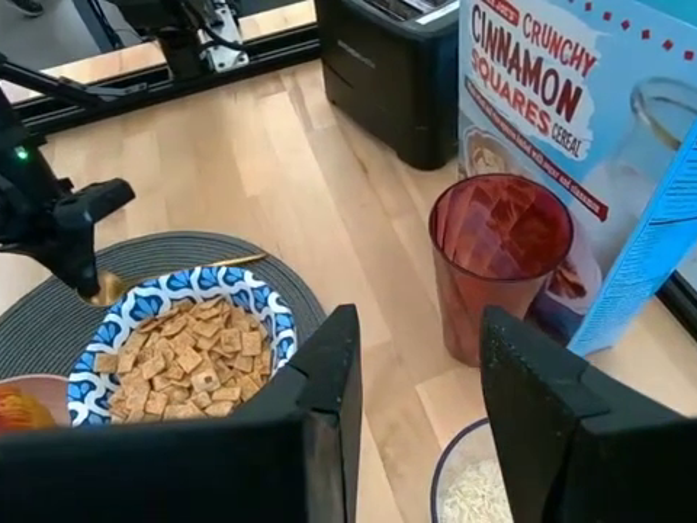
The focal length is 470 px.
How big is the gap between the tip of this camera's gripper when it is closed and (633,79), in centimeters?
18.7

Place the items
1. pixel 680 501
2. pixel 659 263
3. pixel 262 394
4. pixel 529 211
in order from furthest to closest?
pixel 529 211 → pixel 659 263 → pixel 262 394 → pixel 680 501

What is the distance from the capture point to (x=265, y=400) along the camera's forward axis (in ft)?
0.22

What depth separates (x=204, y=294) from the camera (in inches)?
17.54

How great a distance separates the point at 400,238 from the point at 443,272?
19.8cm

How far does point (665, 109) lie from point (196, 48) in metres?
0.64

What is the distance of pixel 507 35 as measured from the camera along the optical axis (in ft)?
0.93

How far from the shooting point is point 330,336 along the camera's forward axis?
88 mm

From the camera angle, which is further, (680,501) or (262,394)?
(262,394)

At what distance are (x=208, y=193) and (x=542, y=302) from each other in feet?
1.31

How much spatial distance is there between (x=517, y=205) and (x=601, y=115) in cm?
9.2

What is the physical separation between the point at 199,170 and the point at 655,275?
0.51 meters

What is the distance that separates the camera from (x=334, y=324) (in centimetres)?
9.5

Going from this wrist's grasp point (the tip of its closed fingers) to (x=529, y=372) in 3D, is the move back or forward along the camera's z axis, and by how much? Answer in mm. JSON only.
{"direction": "back", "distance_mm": 36}

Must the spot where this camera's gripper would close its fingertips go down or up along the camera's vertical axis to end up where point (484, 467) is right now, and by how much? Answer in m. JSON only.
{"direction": "down", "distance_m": 0.081}

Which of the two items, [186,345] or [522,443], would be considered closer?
[522,443]

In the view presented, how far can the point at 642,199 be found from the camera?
0.23m

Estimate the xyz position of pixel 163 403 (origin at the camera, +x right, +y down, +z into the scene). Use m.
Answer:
(-0.148, 0.114, 0.385)

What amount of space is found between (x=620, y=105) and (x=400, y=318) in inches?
10.49

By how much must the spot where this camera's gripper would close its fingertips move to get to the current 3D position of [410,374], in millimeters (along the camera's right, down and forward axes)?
(37, 80, 298)

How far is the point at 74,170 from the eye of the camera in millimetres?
630

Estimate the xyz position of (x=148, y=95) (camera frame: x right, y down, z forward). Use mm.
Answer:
(-286, -240, 690)

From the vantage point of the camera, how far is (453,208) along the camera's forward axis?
322 millimetres

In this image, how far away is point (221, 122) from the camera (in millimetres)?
654

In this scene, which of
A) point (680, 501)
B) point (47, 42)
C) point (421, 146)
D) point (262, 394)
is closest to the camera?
point (680, 501)

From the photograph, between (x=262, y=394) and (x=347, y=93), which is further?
(x=347, y=93)

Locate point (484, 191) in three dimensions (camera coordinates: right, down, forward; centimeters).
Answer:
(9.5, -4.9, 32.1)
